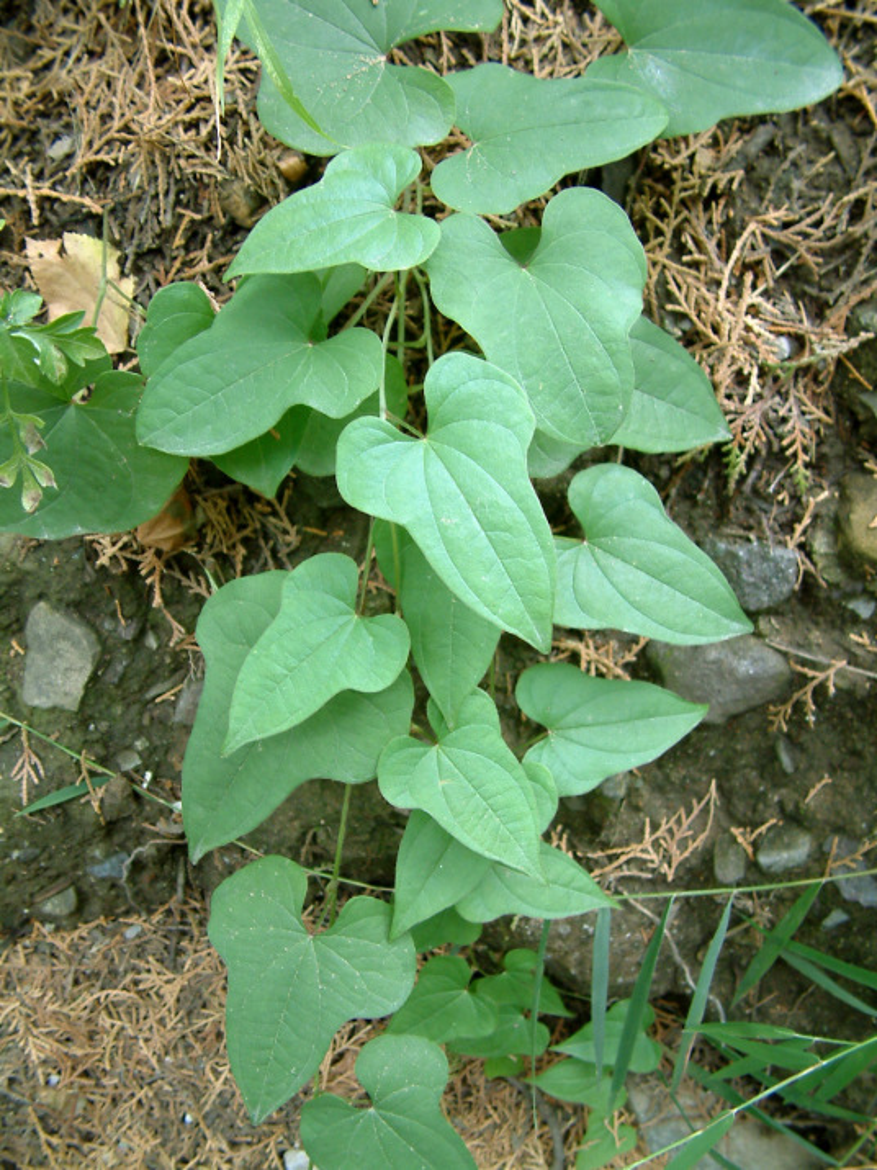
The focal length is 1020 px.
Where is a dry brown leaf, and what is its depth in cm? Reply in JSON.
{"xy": [82, 283], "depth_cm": 31.4}
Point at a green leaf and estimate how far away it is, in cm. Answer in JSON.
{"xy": [462, 491], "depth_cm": 24.3}
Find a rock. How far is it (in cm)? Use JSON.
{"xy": [724, 675], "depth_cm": 32.8}
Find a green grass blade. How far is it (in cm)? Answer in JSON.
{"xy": [701, 999], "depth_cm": 31.3}
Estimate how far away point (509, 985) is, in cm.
33.0
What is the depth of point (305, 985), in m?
0.277
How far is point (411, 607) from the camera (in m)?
0.281
